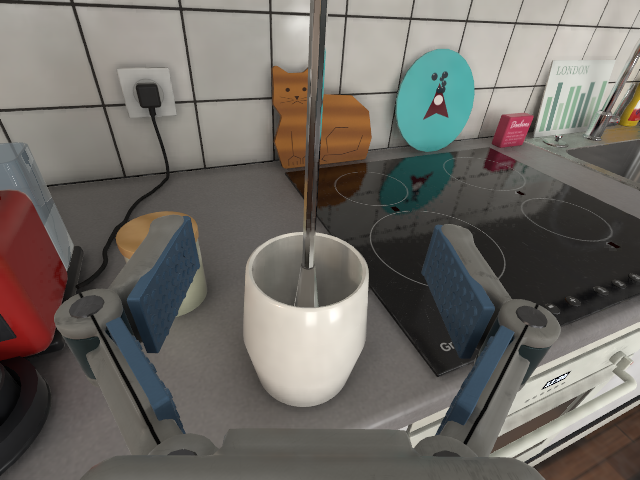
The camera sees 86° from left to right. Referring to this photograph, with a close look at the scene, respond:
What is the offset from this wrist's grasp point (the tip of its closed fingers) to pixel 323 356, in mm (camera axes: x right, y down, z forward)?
(5, 91, 140)

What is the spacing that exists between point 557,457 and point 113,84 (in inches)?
64.79

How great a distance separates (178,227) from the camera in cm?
12.1

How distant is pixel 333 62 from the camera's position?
0.728 m

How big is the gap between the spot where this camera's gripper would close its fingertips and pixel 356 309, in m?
0.149

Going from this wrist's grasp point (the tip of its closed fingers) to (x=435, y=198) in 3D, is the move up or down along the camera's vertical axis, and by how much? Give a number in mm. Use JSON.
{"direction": "up", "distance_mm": 85}

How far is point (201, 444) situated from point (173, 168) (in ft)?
2.437

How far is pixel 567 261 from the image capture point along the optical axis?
0.534 metres

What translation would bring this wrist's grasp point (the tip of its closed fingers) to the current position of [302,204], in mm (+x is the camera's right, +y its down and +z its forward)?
(-30, -70, 509)

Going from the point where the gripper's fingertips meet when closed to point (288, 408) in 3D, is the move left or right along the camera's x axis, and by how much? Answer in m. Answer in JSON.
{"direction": "left", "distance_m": 0.028}

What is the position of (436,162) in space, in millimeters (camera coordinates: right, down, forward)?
(283, -189, 833)

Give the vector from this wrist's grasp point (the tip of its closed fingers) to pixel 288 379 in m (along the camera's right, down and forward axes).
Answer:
(-0.024, 0.115, 0.152)

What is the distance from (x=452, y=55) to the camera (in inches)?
32.25

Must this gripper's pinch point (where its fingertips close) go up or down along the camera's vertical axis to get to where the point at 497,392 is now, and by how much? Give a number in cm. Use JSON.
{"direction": "down", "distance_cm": 3.3}

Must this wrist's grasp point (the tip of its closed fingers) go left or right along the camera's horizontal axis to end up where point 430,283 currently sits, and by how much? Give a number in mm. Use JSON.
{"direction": "right", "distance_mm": 46}

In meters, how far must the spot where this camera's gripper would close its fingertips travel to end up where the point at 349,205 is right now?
0.511

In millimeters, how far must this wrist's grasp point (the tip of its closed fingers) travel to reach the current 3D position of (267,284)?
224

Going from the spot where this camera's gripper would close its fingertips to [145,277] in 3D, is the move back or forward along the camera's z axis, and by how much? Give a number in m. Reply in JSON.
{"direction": "back", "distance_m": 0.036}

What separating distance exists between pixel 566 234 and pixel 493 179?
0.217m

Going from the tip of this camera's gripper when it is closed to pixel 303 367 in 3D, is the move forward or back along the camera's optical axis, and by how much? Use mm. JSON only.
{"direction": "forward", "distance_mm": 143}
